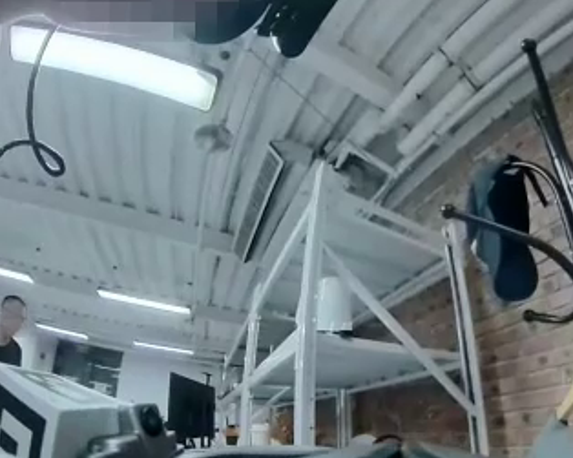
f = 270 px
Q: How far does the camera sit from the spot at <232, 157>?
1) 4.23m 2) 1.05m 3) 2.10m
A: 3) 2.10m
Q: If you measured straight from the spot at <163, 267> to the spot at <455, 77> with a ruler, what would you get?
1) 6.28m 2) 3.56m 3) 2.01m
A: 2) 3.56m
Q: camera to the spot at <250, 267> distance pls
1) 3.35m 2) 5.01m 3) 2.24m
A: 1) 3.35m
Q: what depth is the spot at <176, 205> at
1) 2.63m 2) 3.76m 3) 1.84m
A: 1) 2.63m
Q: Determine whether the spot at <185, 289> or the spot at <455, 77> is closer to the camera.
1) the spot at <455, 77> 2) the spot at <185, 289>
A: 1) the spot at <455, 77>
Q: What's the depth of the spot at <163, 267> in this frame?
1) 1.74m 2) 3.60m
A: 2) 3.60m
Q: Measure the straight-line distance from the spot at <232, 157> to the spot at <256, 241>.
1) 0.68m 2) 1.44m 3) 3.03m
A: 1) 0.68m
